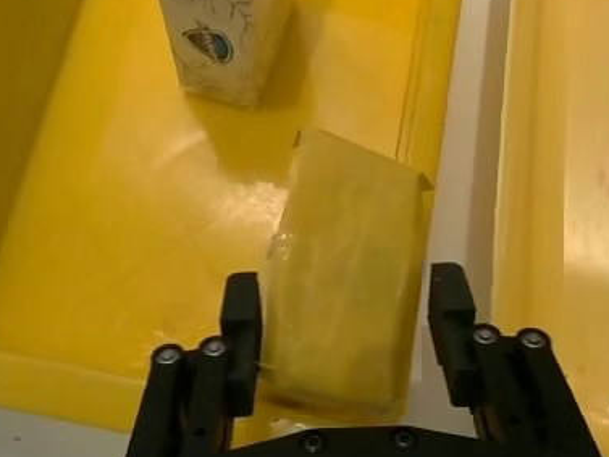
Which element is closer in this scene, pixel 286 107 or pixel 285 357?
pixel 285 357

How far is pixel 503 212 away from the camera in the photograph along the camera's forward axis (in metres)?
0.265

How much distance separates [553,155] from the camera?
282 mm

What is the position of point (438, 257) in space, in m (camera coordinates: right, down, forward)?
(0.058, 0.013, 0.275)

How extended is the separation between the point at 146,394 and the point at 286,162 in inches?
6.16

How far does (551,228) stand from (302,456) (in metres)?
0.195

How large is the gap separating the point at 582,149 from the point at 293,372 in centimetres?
19.0

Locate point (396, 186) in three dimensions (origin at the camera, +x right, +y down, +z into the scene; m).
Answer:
(0.026, -0.012, 0.181)

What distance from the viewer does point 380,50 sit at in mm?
298

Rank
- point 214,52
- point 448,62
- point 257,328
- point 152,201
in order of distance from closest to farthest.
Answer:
point 257,328 < point 448,62 < point 214,52 < point 152,201

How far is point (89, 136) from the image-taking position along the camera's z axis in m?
0.285

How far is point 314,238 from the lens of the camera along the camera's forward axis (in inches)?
6.83

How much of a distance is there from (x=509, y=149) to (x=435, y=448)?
18.9cm

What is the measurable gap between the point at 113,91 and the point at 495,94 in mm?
176

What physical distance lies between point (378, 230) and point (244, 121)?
0.429 ft

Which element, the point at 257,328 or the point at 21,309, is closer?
the point at 257,328

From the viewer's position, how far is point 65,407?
183mm

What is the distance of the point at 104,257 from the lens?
270mm

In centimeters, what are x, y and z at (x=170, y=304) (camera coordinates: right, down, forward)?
(-5.5, 3.1, 26.5)

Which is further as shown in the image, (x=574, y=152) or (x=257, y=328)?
(x=574, y=152)

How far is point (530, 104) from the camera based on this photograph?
288mm

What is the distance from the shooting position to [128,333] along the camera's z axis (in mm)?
261

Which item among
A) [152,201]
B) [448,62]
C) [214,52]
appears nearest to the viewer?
[448,62]
